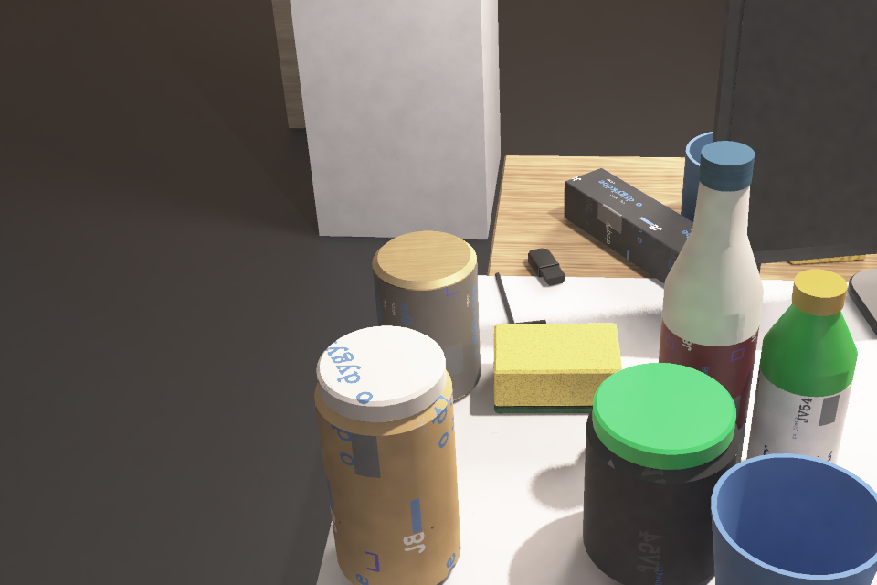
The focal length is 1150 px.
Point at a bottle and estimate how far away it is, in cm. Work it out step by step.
Location: (717, 281)
Opposite edges: (664, 293), (761, 306)
Apparent size = √((761 - 664)² + (306 - 293)²) = 98 px
Actual size ≈ 5.8 cm
Depth = focal length × actual size / apparent size = 1150 × 5.8 / 98 = 68.1 cm
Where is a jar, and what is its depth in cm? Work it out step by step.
Location: (389, 456)
Opposite edges: (323, 459), (455, 452)
Apparent size = √((455 - 323)² + (459 - 452)²) = 132 px
Actual size ≈ 7.5 cm
Depth = focal length × actual size / apparent size = 1150 × 7.5 / 132 = 65.3 cm
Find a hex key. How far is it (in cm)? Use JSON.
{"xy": [507, 304], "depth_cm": 93.7}
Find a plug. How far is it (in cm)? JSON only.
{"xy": [545, 266], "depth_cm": 96.9}
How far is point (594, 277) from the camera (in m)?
0.973
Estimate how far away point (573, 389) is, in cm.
81.4
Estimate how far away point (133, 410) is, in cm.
189.9
